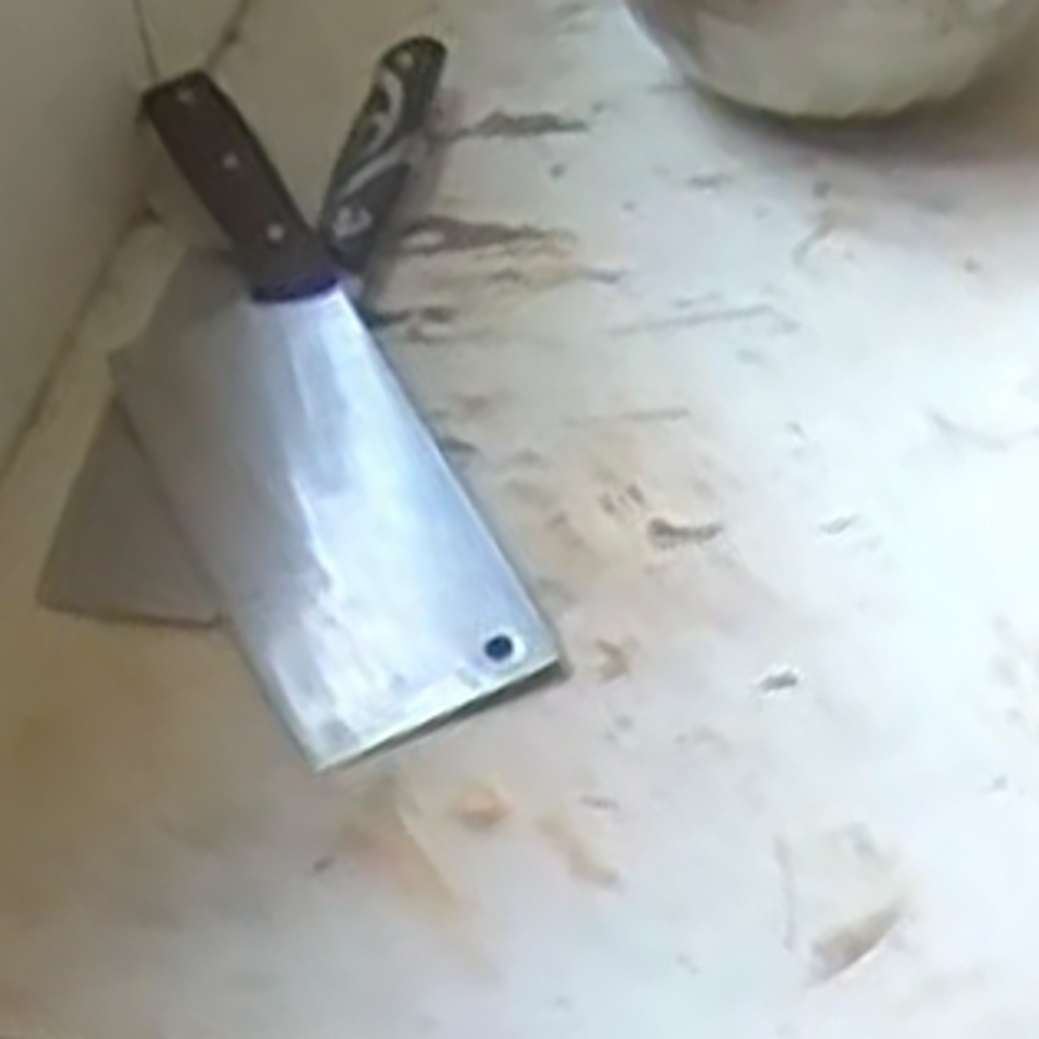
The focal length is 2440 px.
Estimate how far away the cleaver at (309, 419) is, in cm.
84.3
